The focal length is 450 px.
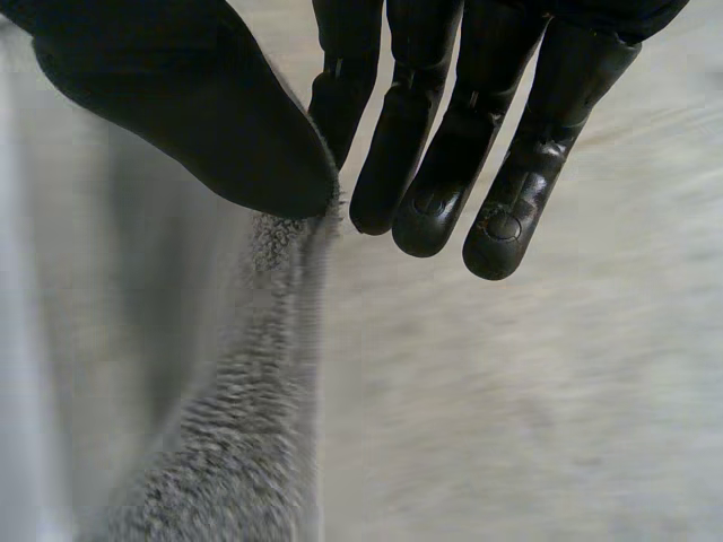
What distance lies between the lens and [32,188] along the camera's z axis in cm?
65.7

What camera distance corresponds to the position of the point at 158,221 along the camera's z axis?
2.065ft

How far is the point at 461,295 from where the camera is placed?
0.576 m

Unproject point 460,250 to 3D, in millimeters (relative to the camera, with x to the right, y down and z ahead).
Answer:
(137, -23, 595)

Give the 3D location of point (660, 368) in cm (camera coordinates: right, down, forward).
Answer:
(37.1, 12.4, 54.1)

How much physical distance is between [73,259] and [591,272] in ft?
2.311

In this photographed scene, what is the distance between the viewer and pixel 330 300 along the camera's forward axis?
1.914 ft

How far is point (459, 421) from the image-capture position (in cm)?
53.2

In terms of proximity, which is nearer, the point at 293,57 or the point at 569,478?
the point at 569,478

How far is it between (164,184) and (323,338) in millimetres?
328

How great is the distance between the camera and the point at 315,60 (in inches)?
27.60

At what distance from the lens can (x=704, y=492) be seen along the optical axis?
19.73 inches

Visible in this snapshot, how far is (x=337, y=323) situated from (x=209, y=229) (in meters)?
0.225

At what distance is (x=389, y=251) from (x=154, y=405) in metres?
0.358

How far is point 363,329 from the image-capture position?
56.9cm
